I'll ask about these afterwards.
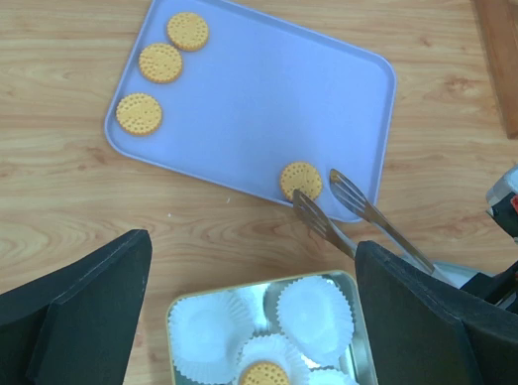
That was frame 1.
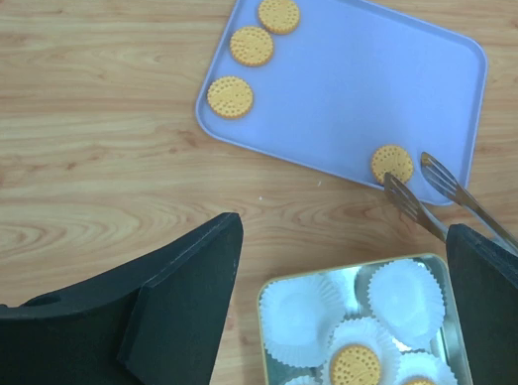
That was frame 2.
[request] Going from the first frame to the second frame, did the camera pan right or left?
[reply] left
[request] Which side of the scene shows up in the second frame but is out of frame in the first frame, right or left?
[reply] left
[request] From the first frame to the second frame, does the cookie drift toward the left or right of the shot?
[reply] right
